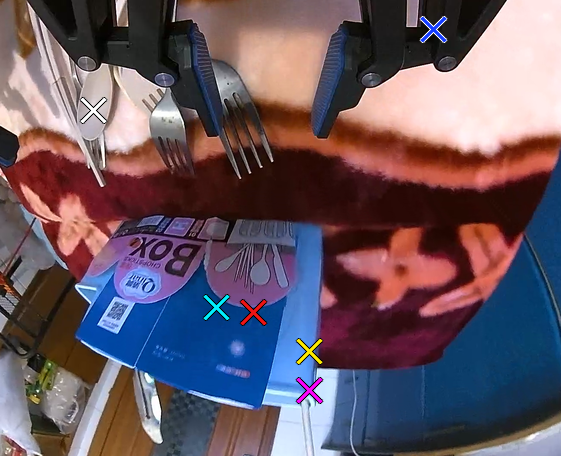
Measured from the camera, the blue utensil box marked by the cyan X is 13.2 centimeters away.
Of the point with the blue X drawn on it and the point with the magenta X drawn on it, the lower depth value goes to the point with the blue X drawn on it.
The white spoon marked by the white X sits 12.4 centimeters from the camera.
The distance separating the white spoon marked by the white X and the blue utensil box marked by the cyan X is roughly 14.2 centimeters.
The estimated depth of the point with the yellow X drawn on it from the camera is 12.2 centimeters.
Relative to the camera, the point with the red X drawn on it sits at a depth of 13.1 centimeters.
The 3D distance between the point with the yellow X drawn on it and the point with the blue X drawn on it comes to 14.2 centimeters.
